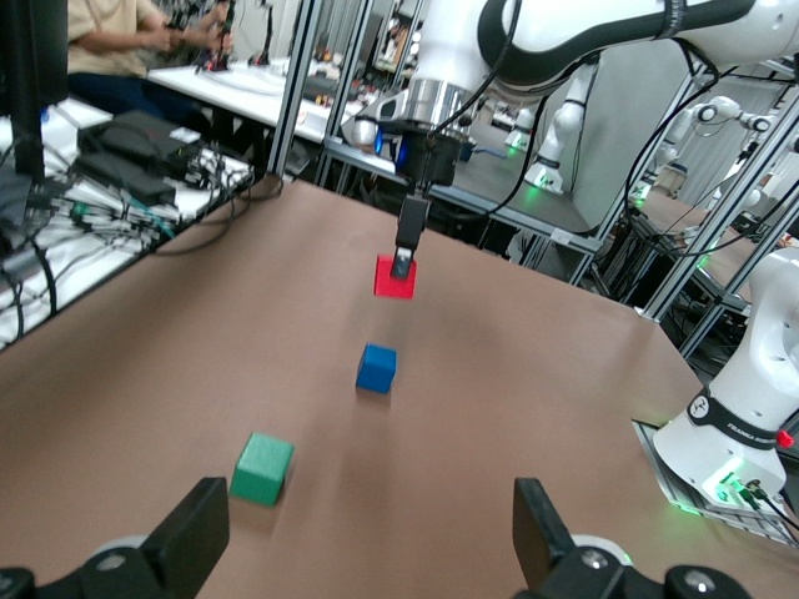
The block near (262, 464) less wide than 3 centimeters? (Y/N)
N
